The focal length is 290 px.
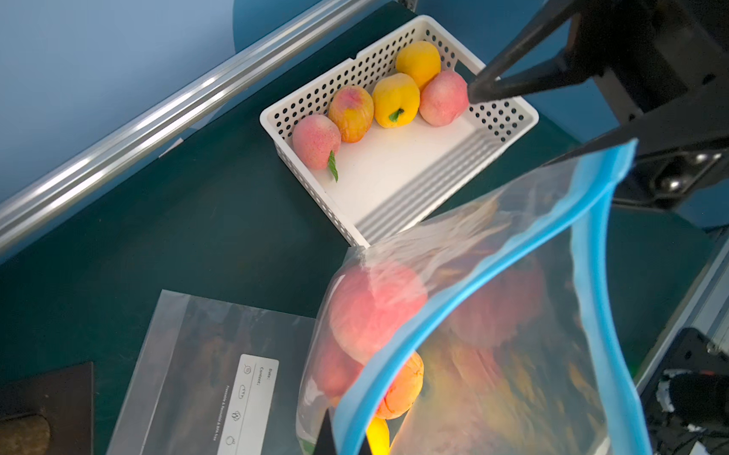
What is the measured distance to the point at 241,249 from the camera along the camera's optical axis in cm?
40.6

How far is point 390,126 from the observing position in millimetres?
498

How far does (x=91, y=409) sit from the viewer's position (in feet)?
1.039

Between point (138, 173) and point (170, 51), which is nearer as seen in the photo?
point (170, 51)

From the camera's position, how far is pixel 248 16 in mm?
425

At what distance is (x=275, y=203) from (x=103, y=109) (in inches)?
9.67

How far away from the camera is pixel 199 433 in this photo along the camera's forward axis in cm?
32.5

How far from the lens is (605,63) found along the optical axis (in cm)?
18.5

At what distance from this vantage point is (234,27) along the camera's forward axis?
419mm

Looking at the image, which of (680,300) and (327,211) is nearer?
(327,211)

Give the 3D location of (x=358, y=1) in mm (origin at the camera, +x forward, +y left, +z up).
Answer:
(510, 14, 360)

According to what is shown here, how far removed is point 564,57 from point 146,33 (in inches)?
17.26

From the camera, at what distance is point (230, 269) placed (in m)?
0.395

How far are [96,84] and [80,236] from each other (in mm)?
201

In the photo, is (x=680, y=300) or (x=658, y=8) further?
(x=680, y=300)

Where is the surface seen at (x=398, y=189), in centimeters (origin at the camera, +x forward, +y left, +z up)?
(47.1, -5.1, 5.5)

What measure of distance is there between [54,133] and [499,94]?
1.613ft

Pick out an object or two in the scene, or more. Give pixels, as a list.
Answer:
- zipper strip (513, 243)
